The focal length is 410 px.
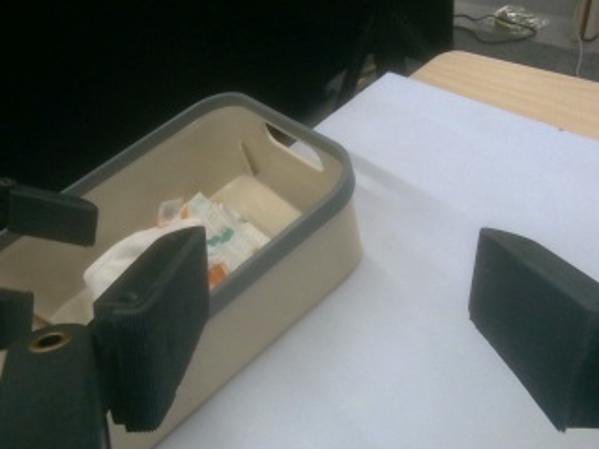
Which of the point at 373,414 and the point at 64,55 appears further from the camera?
the point at 64,55

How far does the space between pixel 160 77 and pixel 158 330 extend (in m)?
1.060

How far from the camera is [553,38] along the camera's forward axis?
153.0 centimetres

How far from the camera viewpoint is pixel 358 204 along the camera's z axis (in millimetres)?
349

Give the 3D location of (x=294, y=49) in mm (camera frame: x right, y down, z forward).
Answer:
(-14, -544, 1262)

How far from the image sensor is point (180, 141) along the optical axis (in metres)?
0.365

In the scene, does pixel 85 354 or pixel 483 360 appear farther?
pixel 483 360

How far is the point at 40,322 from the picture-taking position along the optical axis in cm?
35.0

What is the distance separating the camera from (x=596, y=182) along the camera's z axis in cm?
29.5

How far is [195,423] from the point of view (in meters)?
0.267

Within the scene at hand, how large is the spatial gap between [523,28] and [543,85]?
4.981ft

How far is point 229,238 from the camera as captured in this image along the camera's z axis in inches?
12.84

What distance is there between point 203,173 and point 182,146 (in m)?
0.035

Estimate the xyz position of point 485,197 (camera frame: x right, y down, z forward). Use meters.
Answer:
(0.145, -0.021, 0.315)

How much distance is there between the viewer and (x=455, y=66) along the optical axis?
1.561 ft

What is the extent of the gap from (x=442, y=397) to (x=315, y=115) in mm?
1412

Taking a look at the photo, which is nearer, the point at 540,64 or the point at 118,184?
the point at 118,184
